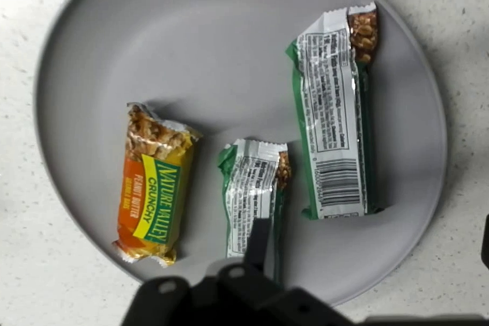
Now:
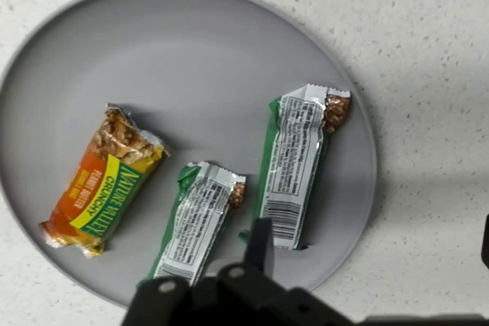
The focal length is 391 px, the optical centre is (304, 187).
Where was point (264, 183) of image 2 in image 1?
[306, 144]
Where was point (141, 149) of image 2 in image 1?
[170, 140]
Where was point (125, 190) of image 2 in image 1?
[169, 188]
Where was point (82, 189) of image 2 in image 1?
[132, 197]
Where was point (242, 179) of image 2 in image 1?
[284, 147]
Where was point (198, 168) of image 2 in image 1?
[235, 147]
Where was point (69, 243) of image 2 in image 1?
[142, 255]
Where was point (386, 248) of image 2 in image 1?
[485, 190]
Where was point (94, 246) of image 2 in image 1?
[164, 254]
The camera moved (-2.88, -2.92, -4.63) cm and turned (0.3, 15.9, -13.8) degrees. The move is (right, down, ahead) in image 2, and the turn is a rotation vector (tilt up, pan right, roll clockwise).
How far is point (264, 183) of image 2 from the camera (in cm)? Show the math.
In image 1: (306, 144)
Lens distortion: small
Corrected for the turn = (306, 144) rotated by (-0.3, -15.9, 13.8) degrees = (206, 133)
Disparity in x = 206 - 264 = -58 px
Pixels from centre = 206 - 304 = -98 px
Depth = (focal length · move right - pixels from centre · move ahead) / disparity = (391 · (-2.88) - (-98) · (-4.63)) / (-58) = (-1126.08 - 453.74) / (-58) = -1579.82 / (-58) = 27.2 cm
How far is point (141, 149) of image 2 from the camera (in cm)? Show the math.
In image 1: (170, 140)
Lens distortion: small
Corrected for the turn = (170, 140) rotated by (-0.3, -15.9, 13.8) degrees = (52, 86)
Disparity in x = 52 - 141 = -89 px
Pixels from centre = 52 - 304 = -252 px
Depth = (focal length · move right - pixels from centre · move ahead) / disparity = (391 · (-2.88) - (-252) · (-4.63)) / (-89) = (-1126.08 - 1166.76) / (-89) = -2292.84 / (-89) = 25.8 cm
